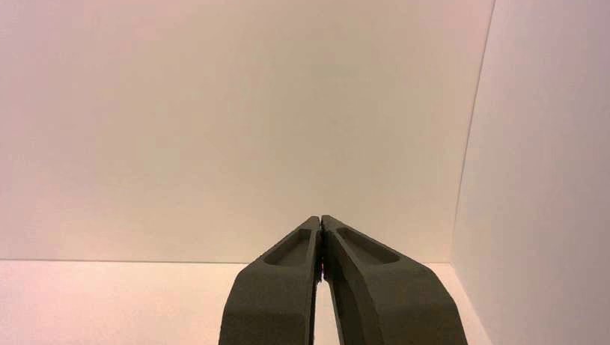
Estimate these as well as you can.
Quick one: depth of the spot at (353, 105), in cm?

53.0 centimetres.

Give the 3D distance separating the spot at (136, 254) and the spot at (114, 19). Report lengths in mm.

454 millimetres.

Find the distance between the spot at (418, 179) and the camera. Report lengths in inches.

22.6 inches.

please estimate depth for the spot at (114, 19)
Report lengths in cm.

49.3 centimetres.

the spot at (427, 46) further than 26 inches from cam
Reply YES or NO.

NO.

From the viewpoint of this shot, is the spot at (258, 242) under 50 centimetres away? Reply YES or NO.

NO.

